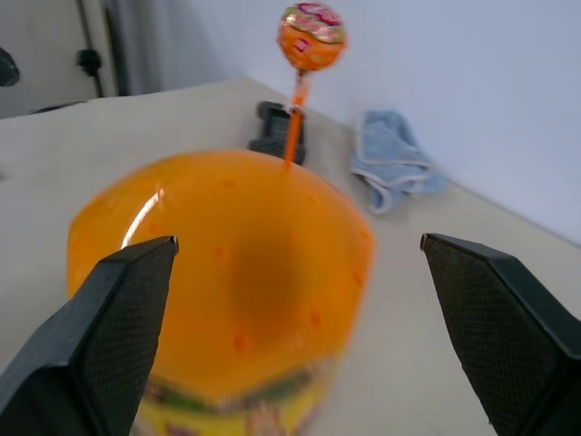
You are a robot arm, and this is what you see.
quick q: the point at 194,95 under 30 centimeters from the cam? nope
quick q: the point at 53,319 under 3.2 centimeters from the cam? nope
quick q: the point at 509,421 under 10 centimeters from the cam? yep
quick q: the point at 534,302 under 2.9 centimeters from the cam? nope
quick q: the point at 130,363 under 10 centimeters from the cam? yep
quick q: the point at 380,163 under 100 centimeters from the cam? yep
